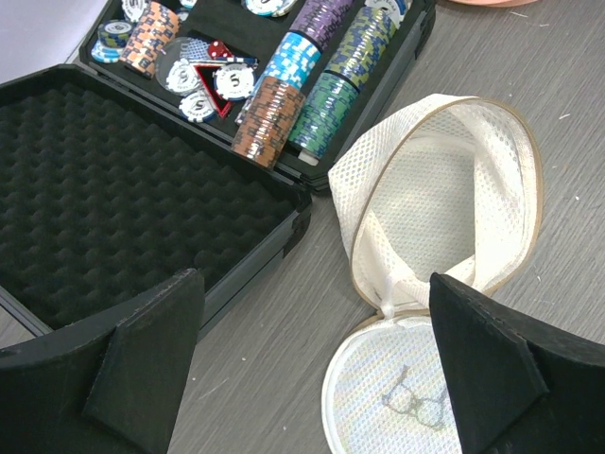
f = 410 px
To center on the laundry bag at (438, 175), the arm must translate right.
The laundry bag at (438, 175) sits 38 cm from the camera.
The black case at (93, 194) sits 35 cm from the camera.
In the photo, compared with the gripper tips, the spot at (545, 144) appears higher.
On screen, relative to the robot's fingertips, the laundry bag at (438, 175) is higher.
